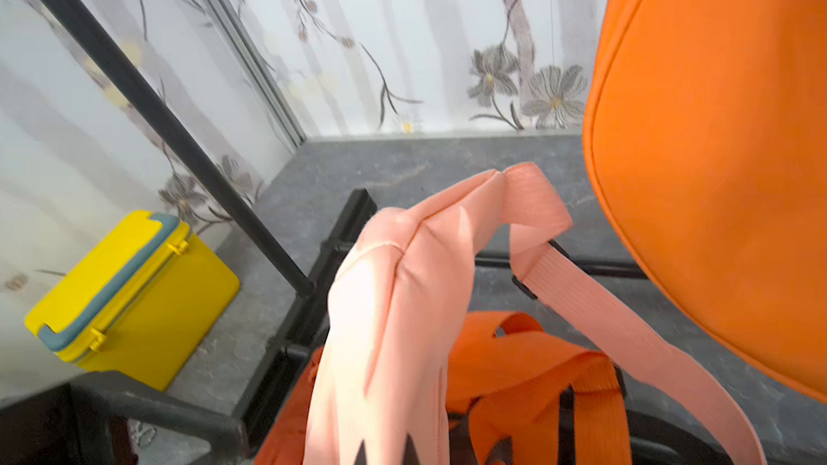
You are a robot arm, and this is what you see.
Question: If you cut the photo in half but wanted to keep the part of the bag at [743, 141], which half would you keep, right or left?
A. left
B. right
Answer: B

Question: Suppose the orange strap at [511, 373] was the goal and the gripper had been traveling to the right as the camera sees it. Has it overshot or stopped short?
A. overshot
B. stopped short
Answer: B

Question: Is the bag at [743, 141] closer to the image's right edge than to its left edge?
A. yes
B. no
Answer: A

